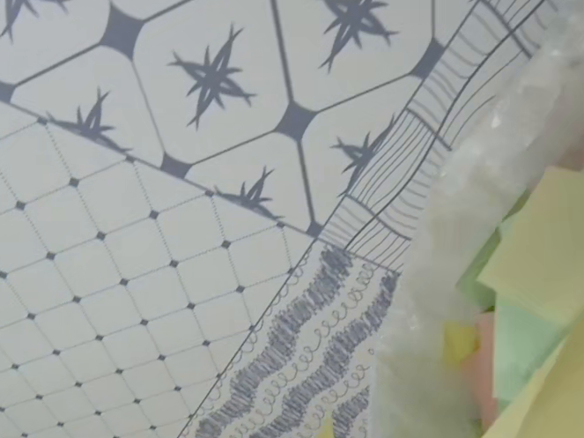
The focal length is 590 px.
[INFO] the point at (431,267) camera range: 27 cm
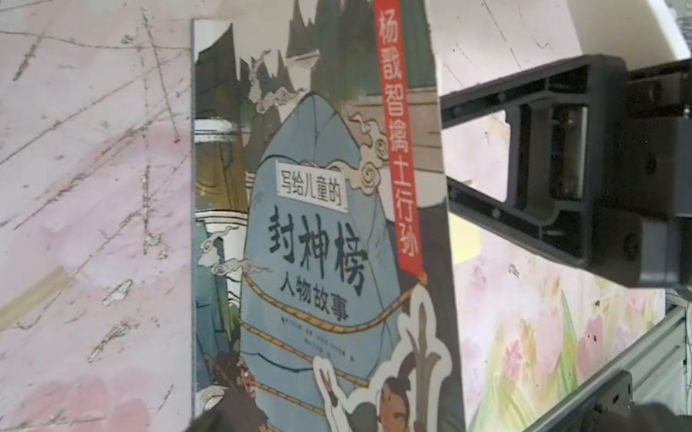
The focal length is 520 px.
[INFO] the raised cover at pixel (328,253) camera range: 18 cm
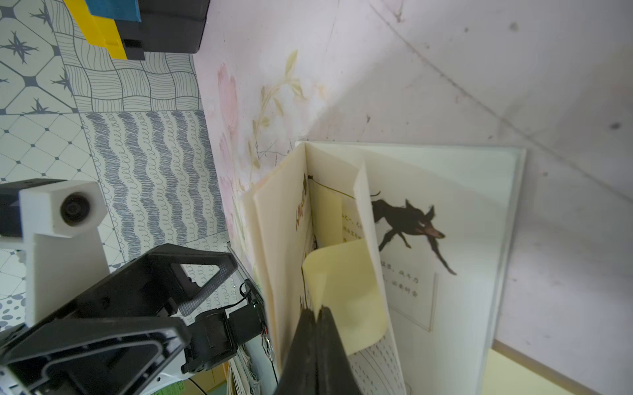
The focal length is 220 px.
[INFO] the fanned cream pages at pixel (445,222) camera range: 12 cm
